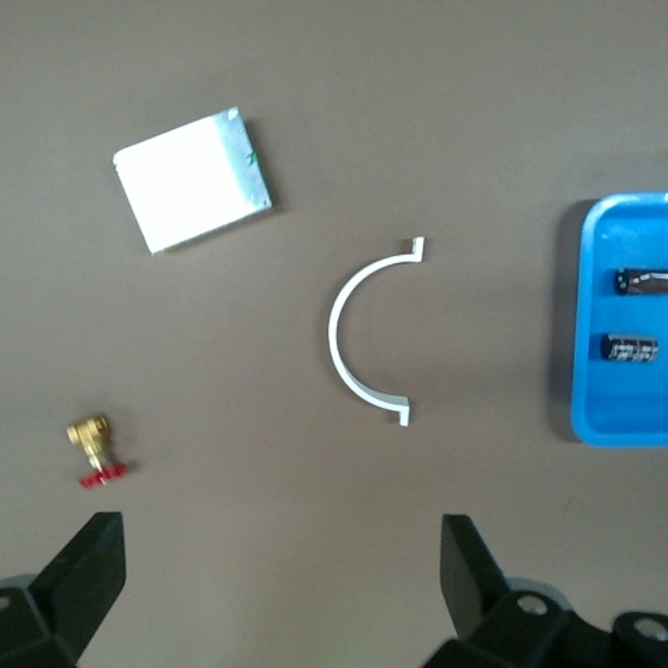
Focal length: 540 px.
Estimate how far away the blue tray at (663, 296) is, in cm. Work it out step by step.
Physical size ≈ 26.2 cm
Opposite edges: (663, 194), (663, 444)
Size in the image = 444 − 194 = 250 px
Distance from the camera = focal length × physical size ÷ size in the image = 540 × 26.2 ÷ 250 = 56.6 cm
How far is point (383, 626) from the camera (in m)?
0.651
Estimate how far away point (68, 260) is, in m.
0.576
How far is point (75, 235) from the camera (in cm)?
57.2
